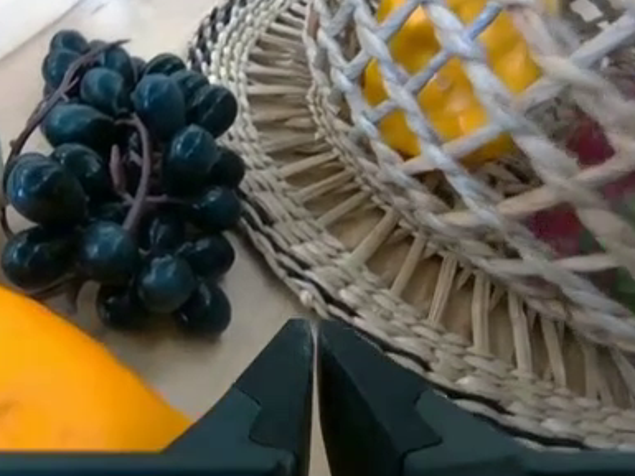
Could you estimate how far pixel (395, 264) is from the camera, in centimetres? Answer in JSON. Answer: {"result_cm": 15.3}
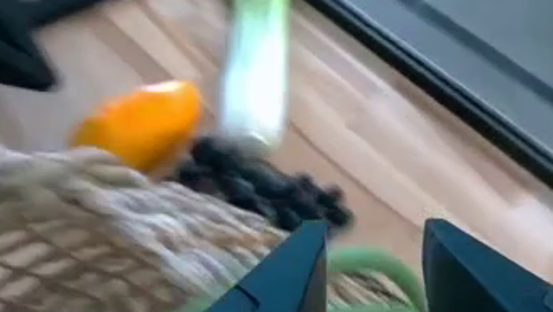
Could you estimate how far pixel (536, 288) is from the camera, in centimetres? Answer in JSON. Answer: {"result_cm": 7.0}
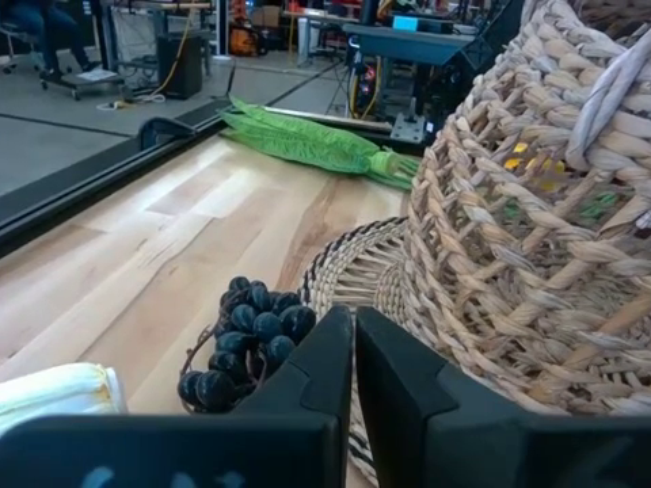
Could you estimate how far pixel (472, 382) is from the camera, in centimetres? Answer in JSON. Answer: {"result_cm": 6.7}
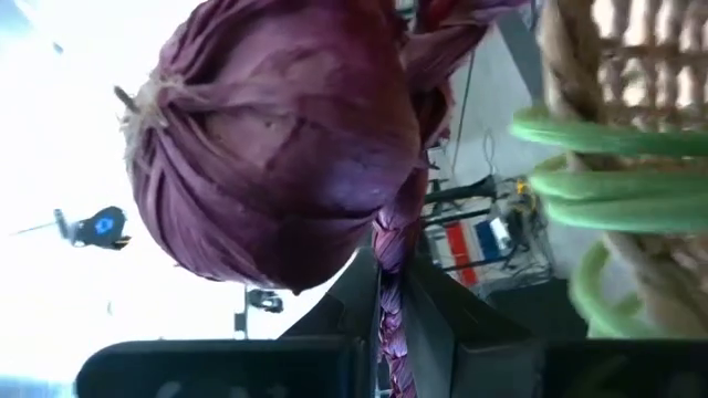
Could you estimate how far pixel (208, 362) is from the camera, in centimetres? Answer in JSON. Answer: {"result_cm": 3.5}
